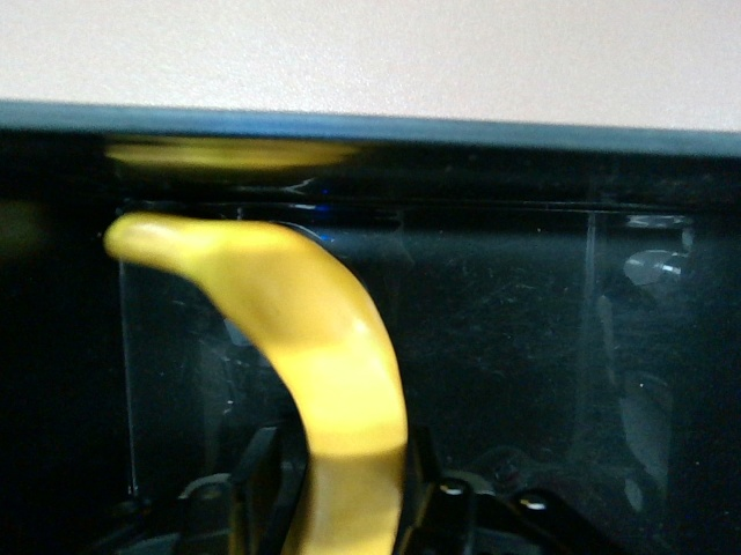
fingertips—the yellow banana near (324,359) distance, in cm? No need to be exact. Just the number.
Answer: 5
